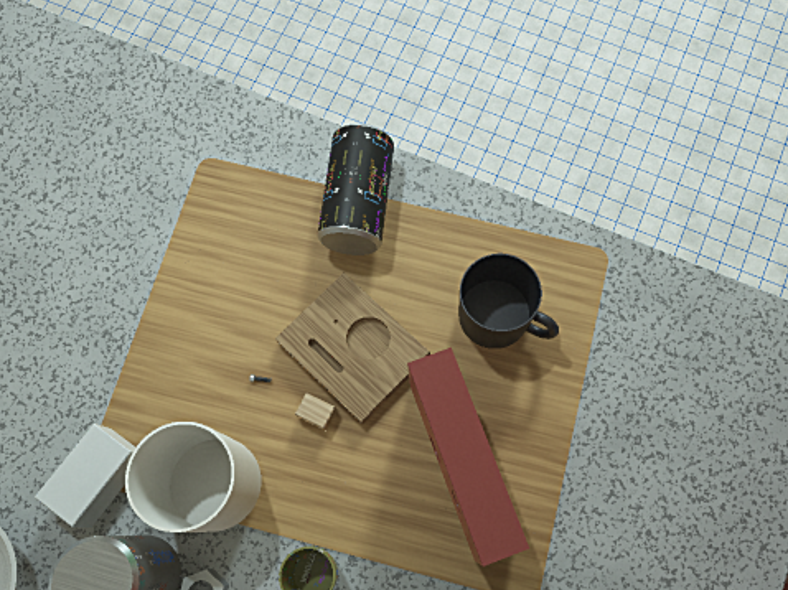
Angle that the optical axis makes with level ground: 71°
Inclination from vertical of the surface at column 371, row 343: 90°
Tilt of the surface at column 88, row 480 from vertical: 90°
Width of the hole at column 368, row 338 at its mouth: 0.045 metres
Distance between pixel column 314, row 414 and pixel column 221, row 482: 0.113 metres
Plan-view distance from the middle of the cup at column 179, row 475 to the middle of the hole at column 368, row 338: 0.208 metres
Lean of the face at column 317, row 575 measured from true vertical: 90°
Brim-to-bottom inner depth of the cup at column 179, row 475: 0.100 metres
